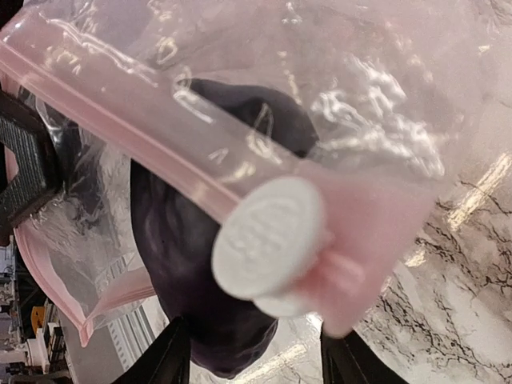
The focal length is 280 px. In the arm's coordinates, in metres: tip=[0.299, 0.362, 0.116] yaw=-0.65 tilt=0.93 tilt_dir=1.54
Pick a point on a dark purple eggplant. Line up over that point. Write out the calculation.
Dark purple eggplant: pixel (192, 264)
Going straight down, the gripper lands at: (252, 329)
Offset right in the image: about 0.002 m
Offset up in the image: about 0.025 m
Image right, in the arm's axes = (cos(yaw), sin(yaw)) = (cos(-0.65), sin(-0.65)) = (0.796, -0.605)
Image up, in the arm's axes = (-sin(yaw), cos(yaw)) = (0.605, 0.796)
Move = offset right * image right + offset up * image up = 0.002 * (0.796, -0.605) + 0.025 * (0.605, 0.796) = (0.017, 0.019) m
Goal = tip + move = (0.299, 0.362) + (0.017, 0.019) = (0.316, 0.381) m
Length of the move = sqrt(0.017^2 + 0.019^2) = 0.025 m
Lined up to begin with (within 0.02 m)? 0.025 >= 0.02, so no
